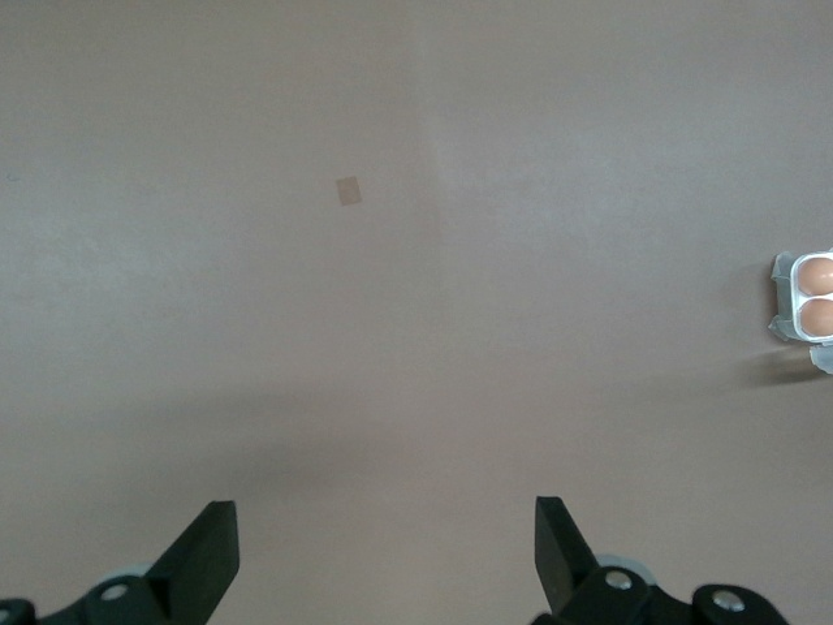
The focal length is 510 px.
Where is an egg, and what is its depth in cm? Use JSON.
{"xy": [814, 287], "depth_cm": 55.0}
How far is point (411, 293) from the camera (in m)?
0.573
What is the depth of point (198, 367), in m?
0.574
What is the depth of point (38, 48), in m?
0.543
